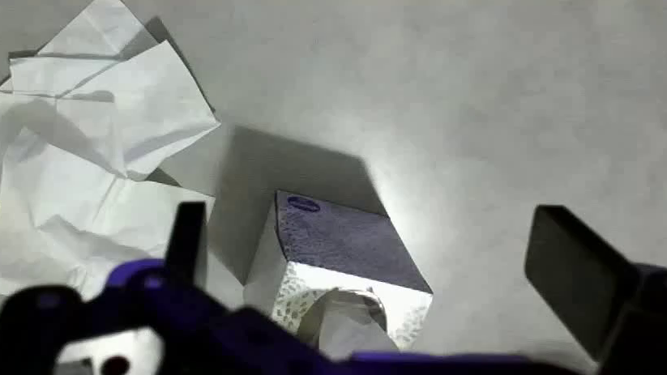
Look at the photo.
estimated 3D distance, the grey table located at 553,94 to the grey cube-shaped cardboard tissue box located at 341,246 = 0.243 m.
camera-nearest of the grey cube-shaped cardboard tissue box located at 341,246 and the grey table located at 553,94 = The grey cube-shaped cardboard tissue box.
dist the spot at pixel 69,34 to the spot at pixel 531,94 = 0.403 m.
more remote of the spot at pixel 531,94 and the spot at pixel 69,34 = The spot at pixel 531,94.
